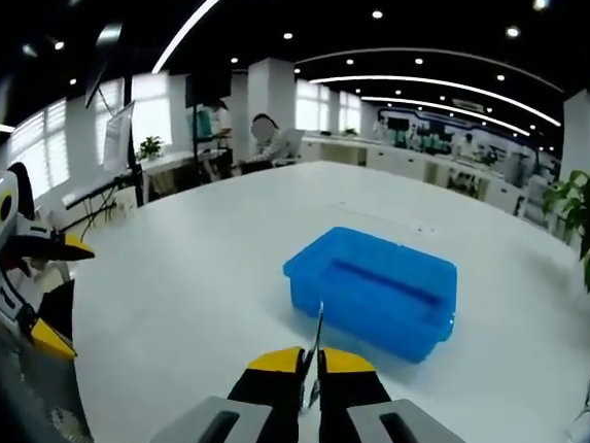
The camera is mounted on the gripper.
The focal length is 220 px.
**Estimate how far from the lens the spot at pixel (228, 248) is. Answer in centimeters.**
33.8

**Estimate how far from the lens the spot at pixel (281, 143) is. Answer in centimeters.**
224.0

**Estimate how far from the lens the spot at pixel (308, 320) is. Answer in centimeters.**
20.7

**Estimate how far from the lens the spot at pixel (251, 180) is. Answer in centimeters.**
74.8

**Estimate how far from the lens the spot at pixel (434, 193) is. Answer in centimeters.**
68.2

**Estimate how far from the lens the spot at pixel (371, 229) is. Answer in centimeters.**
40.0

